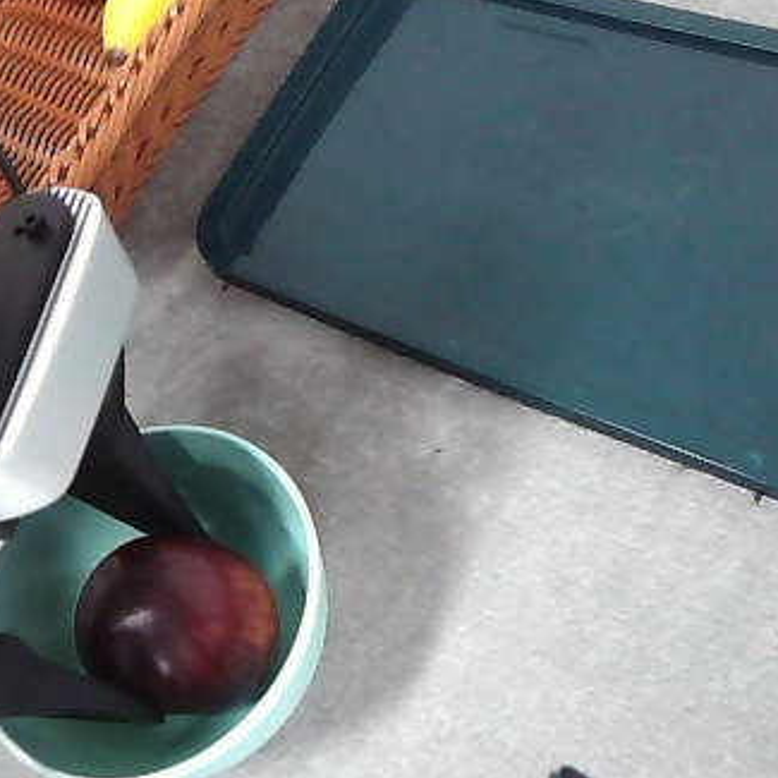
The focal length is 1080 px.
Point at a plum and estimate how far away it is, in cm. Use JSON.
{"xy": [180, 618], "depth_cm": 31.3}
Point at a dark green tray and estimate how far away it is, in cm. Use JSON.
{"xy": [633, 216], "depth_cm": 38.4}
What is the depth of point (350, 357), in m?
0.406
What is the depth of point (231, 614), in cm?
31.9
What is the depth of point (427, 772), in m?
0.342
